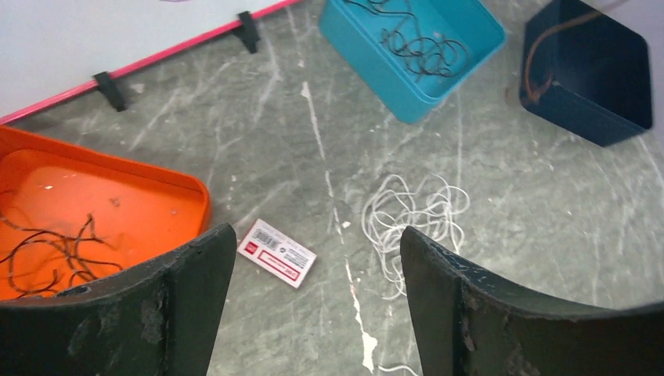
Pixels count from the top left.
Q: Turning the camera which way, right or left, would fail to move the orange tray @ (67, 184) toward the centre of the frame?
A: right
Q: Would cropping away the left half of the photo leave the part of the pink-rimmed whiteboard @ (70, 39) in it?
A: no
